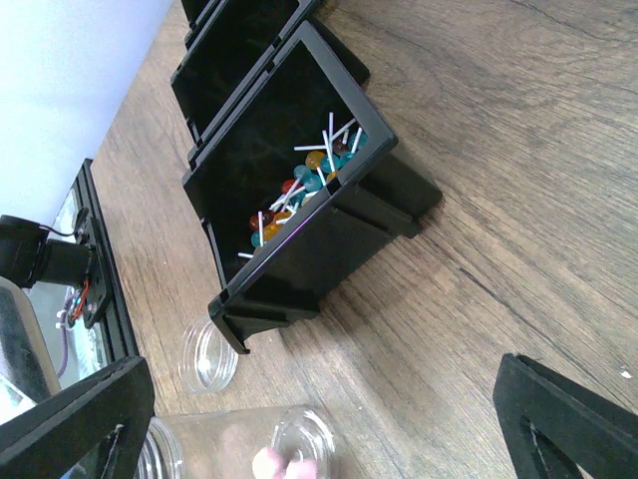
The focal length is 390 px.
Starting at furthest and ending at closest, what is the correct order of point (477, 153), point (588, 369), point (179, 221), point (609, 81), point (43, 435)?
point (179, 221) → point (477, 153) → point (609, 81) → point (588, 369) → point (43, 435)

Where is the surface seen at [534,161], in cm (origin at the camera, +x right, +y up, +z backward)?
(11.3, 4.0, -20.0)

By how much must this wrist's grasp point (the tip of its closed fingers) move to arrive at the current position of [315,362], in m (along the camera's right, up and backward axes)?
(-0.003, -0.049, -0.168)

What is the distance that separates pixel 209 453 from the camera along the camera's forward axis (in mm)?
181

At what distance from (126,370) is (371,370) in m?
0.17

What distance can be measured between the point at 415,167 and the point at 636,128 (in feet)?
0.32

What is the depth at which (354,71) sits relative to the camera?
11.25 inches

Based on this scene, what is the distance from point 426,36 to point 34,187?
2.683 ft

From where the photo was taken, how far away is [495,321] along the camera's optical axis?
0.19m

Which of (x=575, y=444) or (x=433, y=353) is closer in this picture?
(x=575, y=444)

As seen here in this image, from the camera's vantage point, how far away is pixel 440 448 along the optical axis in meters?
0.20

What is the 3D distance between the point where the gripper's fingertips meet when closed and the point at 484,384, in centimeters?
12.9

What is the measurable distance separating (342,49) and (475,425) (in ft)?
0.80

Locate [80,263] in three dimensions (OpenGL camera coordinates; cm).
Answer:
(-34.1, -3.5, -55.5)

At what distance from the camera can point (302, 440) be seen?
9.83 inches

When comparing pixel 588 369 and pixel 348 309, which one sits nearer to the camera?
pixel 588 369

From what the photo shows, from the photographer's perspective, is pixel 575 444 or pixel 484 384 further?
pixel 484 384

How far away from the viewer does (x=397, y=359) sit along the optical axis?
0.22 meters

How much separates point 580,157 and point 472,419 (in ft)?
0.45

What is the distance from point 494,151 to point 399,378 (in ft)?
0.45

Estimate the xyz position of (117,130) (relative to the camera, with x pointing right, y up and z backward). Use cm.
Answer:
(-35.5, 19.4, -68.6)

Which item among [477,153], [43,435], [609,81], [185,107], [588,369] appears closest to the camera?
[43,435]

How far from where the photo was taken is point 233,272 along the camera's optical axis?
0.29 meters

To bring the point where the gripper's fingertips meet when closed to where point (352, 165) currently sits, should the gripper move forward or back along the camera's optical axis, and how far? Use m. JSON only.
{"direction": "forward", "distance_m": 0.079}

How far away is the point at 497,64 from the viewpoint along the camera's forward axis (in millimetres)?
227

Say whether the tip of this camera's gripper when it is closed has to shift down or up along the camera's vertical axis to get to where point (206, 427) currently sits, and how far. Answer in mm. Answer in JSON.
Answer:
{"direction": "down", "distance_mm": 57}

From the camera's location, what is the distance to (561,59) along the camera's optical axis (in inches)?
7.99
